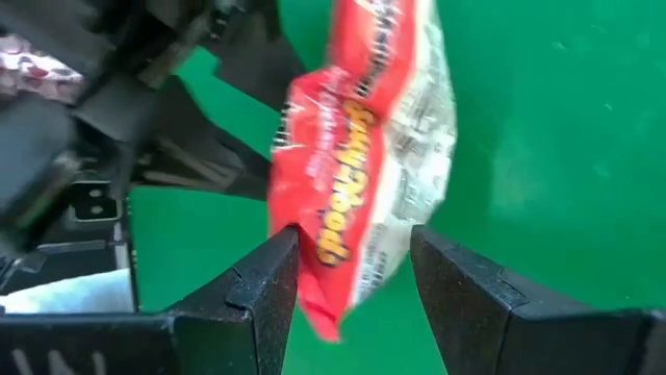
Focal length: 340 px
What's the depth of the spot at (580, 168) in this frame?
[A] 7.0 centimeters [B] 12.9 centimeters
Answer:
B
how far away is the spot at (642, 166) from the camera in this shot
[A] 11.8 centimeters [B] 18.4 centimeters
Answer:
A
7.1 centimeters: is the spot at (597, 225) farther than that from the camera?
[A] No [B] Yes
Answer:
B
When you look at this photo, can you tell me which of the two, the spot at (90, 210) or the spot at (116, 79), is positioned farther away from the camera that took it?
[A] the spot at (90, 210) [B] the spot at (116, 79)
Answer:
A
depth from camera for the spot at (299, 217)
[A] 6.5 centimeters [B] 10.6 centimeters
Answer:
B
